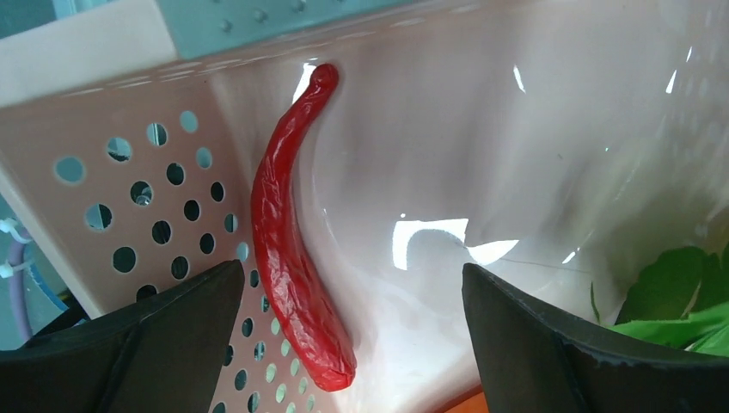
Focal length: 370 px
Would a move to the left bring the gripper in line with the red chili? Answer: Yes.
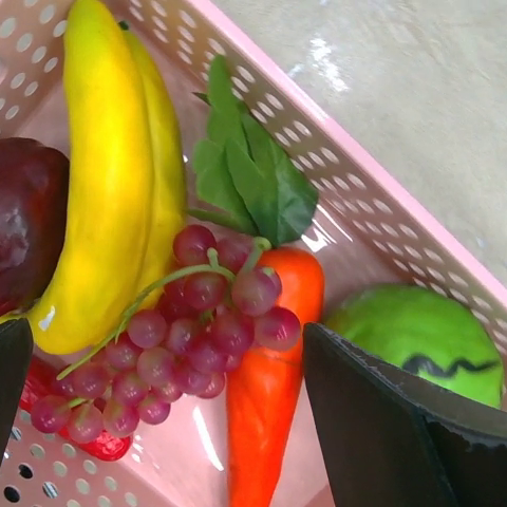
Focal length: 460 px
Would a move to the left bring the gripper in line with the banana at (74, 316)? Answer: Yes.
